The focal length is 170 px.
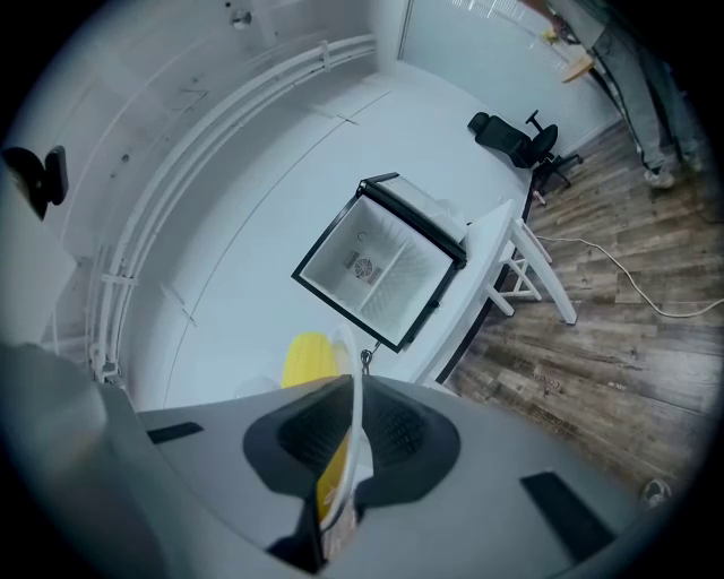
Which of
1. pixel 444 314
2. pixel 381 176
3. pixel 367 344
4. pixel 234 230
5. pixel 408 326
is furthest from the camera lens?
pixel 234 230

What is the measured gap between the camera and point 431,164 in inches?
54.32

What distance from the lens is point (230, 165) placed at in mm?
1309

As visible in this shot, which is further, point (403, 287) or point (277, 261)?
point (277, 261)

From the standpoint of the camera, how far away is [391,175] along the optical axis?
74.3 cm

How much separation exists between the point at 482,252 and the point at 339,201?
1185 mm

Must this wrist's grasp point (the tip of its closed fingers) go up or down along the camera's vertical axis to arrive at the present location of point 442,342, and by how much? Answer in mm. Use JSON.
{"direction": "down", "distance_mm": 96}

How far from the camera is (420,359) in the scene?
18.47 inches

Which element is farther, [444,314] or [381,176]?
[381,176]

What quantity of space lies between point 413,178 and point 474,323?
139.3 centimetres

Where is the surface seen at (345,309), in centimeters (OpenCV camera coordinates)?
(-4.2, 6.4, 56.9)

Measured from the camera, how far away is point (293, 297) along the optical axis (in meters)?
1.295

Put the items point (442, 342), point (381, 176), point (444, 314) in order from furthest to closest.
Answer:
point (381, 176) > point (444, 314) > point (442, 342)

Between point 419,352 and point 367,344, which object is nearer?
point 419,352

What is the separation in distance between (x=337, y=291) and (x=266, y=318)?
0.844 m

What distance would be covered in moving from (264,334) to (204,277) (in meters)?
0.805

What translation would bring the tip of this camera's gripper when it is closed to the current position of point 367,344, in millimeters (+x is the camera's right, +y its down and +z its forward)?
(64, 294, 959)

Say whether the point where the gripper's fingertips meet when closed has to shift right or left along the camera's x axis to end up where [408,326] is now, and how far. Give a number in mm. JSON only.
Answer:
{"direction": "right", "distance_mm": 183}

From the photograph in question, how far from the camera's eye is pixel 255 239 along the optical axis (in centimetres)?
130.2

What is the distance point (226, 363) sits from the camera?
1242 millimetres

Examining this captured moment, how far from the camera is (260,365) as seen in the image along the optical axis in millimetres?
1255

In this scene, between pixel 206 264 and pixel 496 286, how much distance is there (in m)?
2.584

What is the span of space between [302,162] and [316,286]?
1.457 meters

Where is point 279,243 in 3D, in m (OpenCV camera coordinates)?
(-0.642, -0.383, 1.308)

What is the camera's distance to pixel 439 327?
489 mm

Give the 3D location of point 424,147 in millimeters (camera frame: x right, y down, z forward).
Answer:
(683, -1467, 1390)

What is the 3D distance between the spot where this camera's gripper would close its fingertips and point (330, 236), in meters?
0.551
